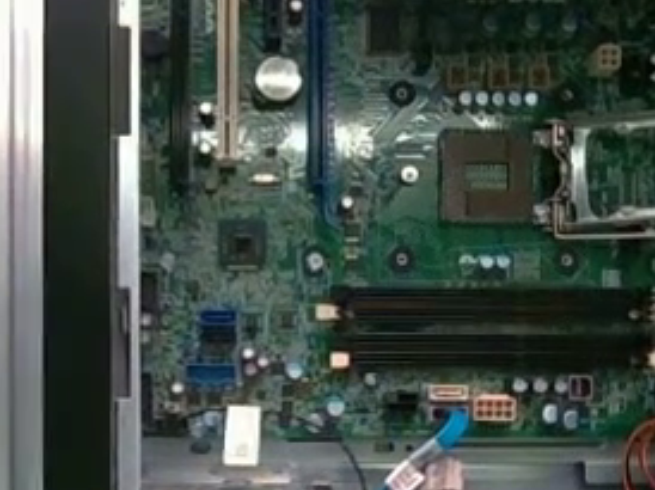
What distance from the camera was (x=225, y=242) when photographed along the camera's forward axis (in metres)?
0.425

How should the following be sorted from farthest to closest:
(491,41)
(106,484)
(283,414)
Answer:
(491,41)
(283,414)
(106,484)

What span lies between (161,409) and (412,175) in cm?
15.3

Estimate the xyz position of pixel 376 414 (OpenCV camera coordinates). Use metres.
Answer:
(0.022, 0.076, 0.420)

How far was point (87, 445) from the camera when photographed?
25.9cm

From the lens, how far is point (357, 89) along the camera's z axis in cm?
44.1

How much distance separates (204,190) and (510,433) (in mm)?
176

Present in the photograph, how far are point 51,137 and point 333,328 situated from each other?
0.184 metres

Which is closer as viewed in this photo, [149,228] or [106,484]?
[106,484]

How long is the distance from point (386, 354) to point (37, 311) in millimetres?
162

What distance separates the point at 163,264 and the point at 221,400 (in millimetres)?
66

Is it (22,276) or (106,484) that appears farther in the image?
(22,276)

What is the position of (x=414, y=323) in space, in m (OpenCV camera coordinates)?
(0.038, 0.036, 0.422)

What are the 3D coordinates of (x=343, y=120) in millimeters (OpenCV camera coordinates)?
(6, -54, 438)

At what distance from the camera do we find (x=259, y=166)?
17.00 inches

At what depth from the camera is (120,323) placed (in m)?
0.269

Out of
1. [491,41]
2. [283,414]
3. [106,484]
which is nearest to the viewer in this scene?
[106,484]

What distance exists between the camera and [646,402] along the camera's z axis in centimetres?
43.0

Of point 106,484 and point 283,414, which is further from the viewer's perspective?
point 283,414

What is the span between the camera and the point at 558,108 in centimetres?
44.5

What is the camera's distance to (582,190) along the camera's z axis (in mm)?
434

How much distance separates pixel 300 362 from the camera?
42.0 cm

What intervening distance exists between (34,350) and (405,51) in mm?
217
